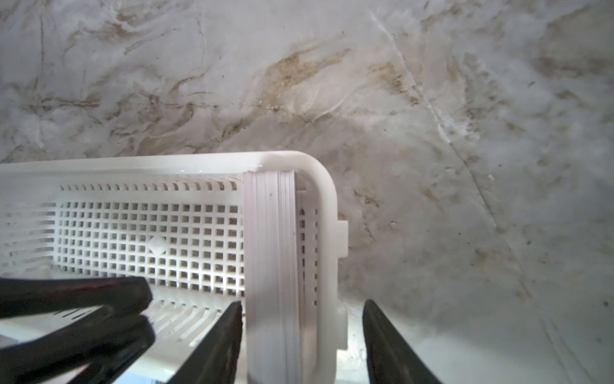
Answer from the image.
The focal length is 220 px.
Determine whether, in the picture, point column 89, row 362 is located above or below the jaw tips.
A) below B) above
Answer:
A
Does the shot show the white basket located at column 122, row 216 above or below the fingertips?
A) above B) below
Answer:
A
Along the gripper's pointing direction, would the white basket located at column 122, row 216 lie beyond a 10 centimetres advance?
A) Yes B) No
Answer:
B
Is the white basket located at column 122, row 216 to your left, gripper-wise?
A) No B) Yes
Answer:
B
